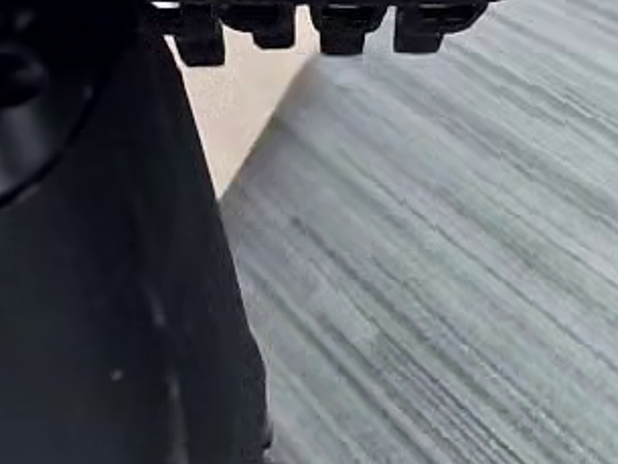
What distance is the surface at (x=157, y=207) from the camera at? Give it in inches. Roughly is fine.
2
How far from the camera would you say the surface at (x=426, y=262) is? Give it in inches. Roughly is fine.
26
I want to know how far the surface at (x=306, y=207) is from the surface at (x=426, y=262). Give it in inches. Roughly is fine.
6
how far the surface at (x=82, y=290) from the surface at (x=327, y=300)
Give it in inches. Roughly is fine.
24
Could you estimate how far the surface at (x=306, y=207) is from the camera? Give it in inches. Roughly is fine.
28
For this image, is the surface at (x=82, y=290) less than 3in away from the camera?
yep
What depth does the camera see the surface at (x=278, y=219) at? Give it in inches. Roughly is fine.
28
Depth of the surface at (x=327, y=300) from the viewer? Give it in inches. Roughly is fine.
26
